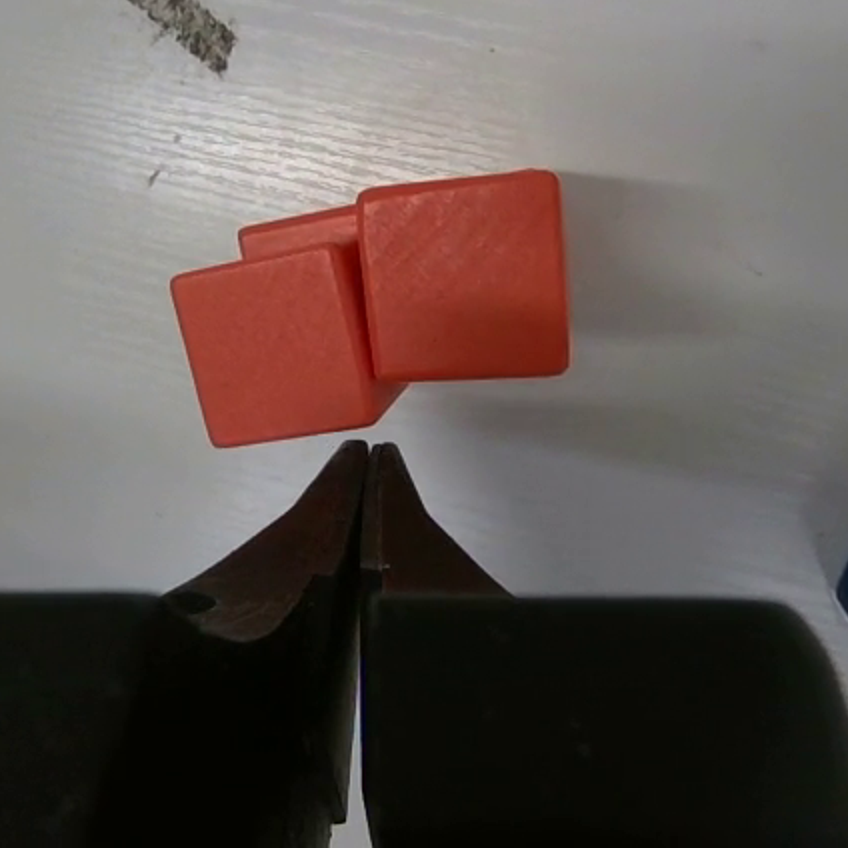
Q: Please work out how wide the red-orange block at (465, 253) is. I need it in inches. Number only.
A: 1.1
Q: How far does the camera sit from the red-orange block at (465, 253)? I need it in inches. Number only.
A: 4.5
